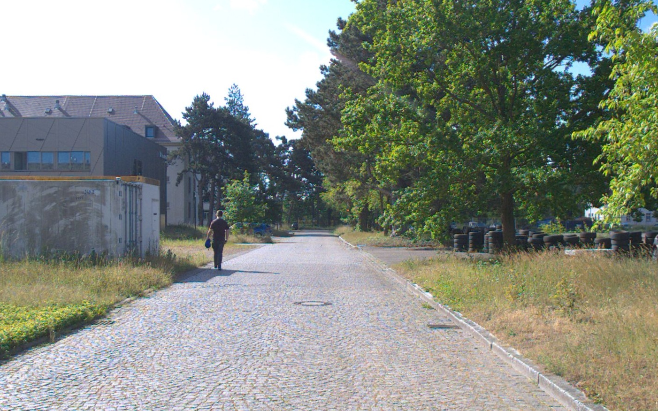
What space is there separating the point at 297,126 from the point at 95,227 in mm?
30355

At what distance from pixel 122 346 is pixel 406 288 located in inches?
403

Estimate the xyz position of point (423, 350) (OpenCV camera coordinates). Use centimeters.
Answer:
(116, 172, 942)

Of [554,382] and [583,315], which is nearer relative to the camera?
[554,382]

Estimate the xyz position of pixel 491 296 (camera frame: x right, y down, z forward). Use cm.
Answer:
(278, 149, 1303)

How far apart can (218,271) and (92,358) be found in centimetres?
1434

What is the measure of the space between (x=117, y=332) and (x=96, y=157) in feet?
190

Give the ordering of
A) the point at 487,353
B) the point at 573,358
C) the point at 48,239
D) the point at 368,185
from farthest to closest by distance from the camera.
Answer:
the point at 368,185 → the point at 48,239 → the point at 487,353 → the point at 573,358

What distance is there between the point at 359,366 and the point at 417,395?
1.46 m

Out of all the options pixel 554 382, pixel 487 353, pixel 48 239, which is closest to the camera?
pixel 554 382

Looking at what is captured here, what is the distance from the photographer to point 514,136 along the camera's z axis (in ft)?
71.1

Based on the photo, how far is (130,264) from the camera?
18.5 metres

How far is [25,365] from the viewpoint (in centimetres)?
825

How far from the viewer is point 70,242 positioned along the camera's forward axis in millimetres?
21375

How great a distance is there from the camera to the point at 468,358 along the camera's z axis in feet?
29.1

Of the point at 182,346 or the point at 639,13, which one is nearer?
the point at 639,13

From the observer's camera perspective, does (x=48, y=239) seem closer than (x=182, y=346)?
No

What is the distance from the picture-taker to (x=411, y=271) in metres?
21.2

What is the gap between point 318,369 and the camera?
26.1 ft

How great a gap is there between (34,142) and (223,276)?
50.6 metres

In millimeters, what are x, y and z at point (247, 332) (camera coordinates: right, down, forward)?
(-1150, 1716, 10665)

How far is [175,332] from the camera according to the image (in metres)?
10.8

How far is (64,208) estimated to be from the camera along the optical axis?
2140 centimetres
